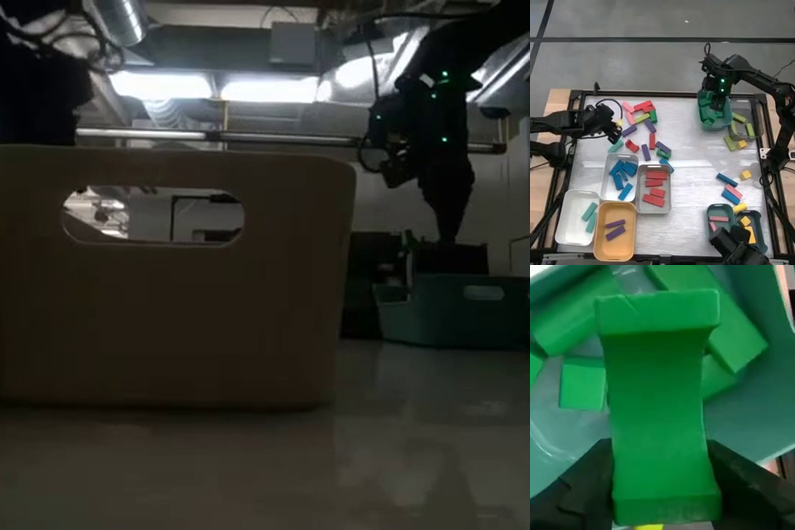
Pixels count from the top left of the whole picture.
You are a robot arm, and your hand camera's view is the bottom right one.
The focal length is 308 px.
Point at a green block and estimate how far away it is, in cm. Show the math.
Position in the image: (659, 403)
Edges: (657, 293), (675, 523)
Size in pixels = √((675 − 657)² + (523 − 293)²) = 231 px
Physical size ≈ 6.2 cm
Depth = focal length × physical size ÷ size in pixels = 308 × 6.2 ÷ 231 = 8.3 cm
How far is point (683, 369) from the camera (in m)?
0.09
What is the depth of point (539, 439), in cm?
24.4
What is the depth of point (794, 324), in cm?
17.7
